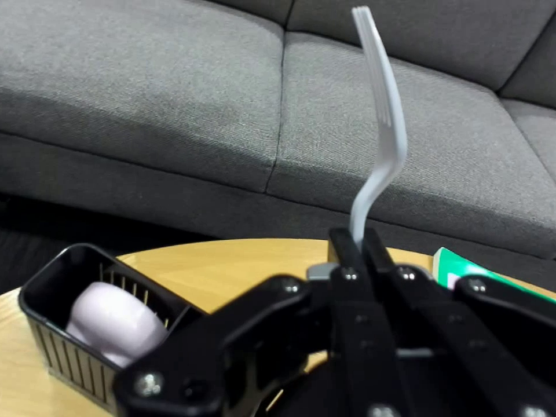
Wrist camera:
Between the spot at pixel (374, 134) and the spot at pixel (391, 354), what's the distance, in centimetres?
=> 91.3cm
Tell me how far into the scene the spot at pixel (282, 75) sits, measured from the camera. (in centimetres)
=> 105.2cm
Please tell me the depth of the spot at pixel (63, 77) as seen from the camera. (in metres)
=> 0.776m
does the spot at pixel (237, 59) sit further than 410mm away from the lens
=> Yes
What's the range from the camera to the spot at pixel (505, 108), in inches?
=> 51.0in
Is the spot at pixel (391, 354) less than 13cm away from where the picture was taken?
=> Yes
